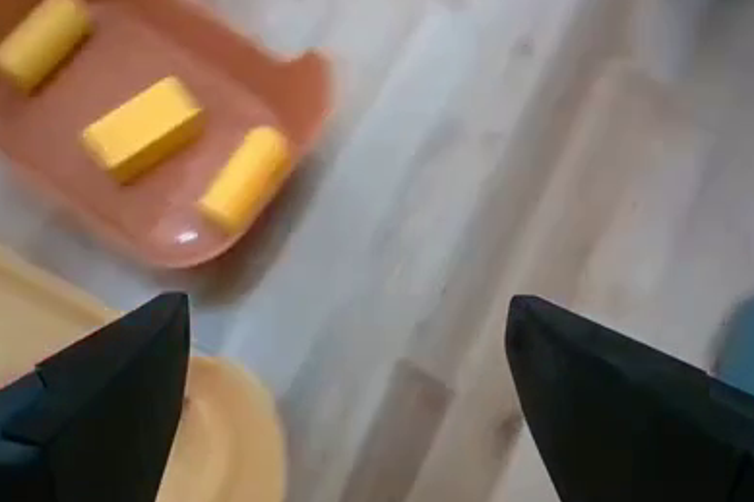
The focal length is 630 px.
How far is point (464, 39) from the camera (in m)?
0.432
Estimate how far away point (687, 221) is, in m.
0.410
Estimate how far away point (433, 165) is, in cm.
40.4
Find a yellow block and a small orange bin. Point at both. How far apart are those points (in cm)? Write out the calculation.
Yellow block: at (156, 123), depth ≈ 36.0 cm
Small orange bin: at (159, 37), depth ≈ 39.9 cm
Offset across the image ≈ 6.0 cm
Depth offset = 39.9 − 36.0 = 3.9 cm
Total distance = √(offset across the image² + depth offset²) = √(6.0² + 3.9²) = 7.2 cm
